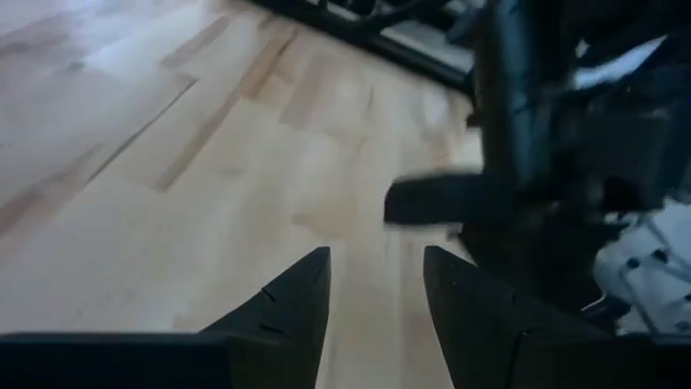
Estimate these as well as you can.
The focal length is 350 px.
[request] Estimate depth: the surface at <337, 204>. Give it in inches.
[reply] 11.7 in
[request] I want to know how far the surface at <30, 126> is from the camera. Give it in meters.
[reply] 0.236 m
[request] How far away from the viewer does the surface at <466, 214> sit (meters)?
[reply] 0.164 m
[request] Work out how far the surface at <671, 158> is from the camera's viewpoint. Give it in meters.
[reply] 0.156 m
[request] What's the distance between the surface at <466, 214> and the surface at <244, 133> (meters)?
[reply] 0.225 m
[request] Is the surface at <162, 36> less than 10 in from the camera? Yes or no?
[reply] no
